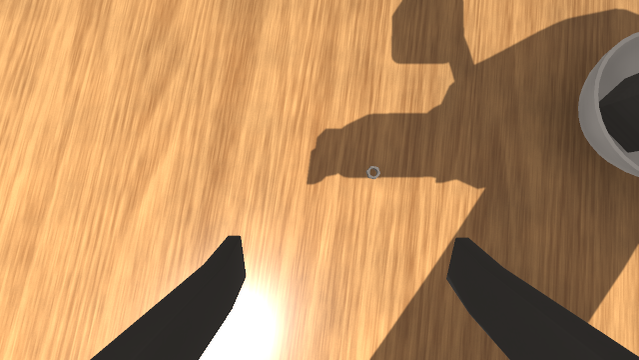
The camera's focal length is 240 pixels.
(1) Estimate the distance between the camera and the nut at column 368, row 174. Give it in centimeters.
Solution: 19.1
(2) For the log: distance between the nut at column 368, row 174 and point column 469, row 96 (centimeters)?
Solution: 11.2
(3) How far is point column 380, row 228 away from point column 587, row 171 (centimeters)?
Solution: 18.0
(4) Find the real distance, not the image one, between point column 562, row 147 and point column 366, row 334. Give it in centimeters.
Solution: 22.3
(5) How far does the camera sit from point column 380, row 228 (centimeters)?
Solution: 19.2
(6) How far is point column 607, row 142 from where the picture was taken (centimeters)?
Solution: 16.7
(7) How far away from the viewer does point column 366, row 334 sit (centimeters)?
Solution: 18.4
